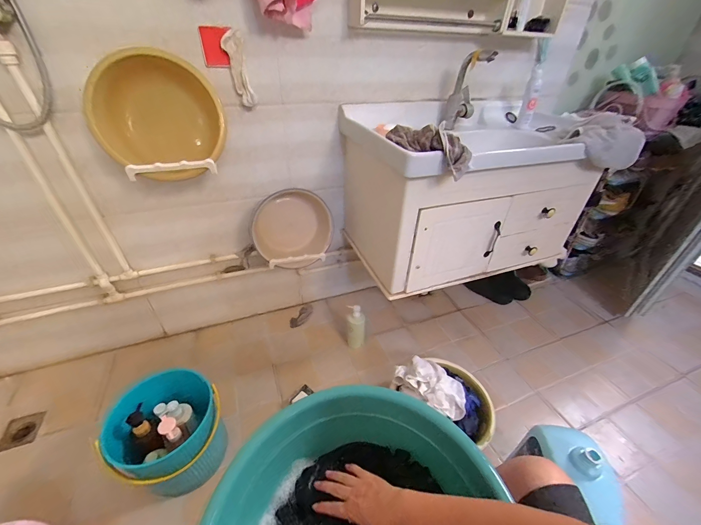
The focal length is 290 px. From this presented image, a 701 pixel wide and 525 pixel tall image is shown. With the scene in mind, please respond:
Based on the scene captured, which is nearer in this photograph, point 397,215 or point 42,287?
point 397,215

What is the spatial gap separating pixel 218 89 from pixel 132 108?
0.227 m

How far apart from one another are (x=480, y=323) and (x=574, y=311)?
53.1 cm

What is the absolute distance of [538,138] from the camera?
1.055m

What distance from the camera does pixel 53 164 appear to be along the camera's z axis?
2.621 feet

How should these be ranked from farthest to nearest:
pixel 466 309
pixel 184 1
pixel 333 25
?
pixel 466 309, pixel 333 25, pixel 184 1

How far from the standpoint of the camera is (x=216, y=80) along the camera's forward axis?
840mm

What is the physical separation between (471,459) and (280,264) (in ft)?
2.581

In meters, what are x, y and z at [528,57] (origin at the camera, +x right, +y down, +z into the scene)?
(0.649, -0.745, 1.072)

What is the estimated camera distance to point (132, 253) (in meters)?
1.022

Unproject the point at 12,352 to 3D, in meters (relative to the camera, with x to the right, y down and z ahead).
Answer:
(-1.315, 0.349, 1.148)

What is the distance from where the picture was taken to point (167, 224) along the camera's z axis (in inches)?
40.05

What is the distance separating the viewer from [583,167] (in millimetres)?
954

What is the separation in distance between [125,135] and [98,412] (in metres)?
0.928

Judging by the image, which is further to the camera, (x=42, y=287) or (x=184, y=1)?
(x=42, y=287)

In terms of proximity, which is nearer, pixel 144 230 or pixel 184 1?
pixel 184 1

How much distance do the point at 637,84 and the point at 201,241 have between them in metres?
1.623

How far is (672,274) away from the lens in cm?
173.7

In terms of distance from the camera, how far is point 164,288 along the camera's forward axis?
1.146 metres

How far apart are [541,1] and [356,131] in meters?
0.844

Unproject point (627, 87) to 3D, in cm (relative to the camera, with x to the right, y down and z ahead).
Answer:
(99.5, -62.8, 105.8)

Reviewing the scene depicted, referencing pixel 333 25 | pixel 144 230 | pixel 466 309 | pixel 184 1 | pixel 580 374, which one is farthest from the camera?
pixel 466 309

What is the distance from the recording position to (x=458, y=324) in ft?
4.616
